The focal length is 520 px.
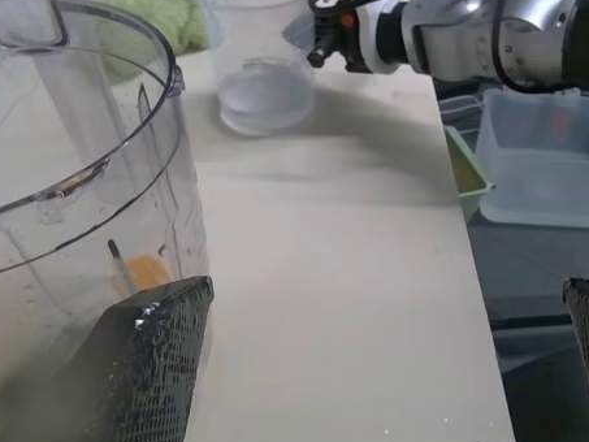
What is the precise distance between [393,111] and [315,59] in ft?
0.296

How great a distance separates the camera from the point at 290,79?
42.5 cm

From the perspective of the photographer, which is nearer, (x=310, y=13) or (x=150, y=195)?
(x=150, y=195)

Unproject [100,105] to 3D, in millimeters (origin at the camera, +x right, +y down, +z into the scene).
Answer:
(-82, -49, 229)

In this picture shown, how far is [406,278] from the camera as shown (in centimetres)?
32.3

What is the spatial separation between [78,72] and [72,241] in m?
0.106

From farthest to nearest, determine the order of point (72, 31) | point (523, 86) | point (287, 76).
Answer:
point (287, 76)
point (523, 86)
point (72, 31)

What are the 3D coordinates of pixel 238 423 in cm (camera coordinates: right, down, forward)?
(-2.9, 10.4, 26.0)

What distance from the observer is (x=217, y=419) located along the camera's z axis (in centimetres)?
26.2

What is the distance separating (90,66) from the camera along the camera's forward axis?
219mm

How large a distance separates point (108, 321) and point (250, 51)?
1.160ft

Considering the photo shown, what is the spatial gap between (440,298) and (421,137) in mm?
166

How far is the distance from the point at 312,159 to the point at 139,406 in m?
0.353

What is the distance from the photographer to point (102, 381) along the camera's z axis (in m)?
0.062

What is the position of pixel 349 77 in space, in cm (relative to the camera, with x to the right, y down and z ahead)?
(5.3, -13.8, 49.6)

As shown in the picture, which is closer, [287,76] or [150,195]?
[150,195]

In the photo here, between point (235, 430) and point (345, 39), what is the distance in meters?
0.305

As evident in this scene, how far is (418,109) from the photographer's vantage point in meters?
0.455

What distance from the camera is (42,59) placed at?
22.0 cm

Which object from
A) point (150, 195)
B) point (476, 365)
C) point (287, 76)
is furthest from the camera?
point (287, 76)

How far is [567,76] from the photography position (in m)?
0.314

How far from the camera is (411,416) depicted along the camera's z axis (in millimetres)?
257

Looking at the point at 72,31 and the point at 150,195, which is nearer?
the point at 150,195
